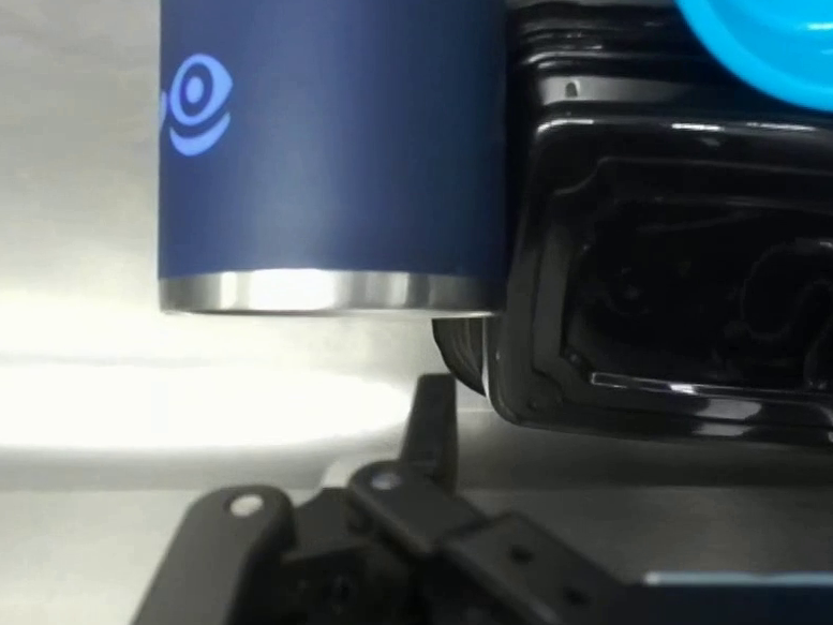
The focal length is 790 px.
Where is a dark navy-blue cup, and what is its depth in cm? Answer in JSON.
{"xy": [330, 145], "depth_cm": 16.8}
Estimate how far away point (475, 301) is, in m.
0.191
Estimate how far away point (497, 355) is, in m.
0.244
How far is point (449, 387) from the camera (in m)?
0.148
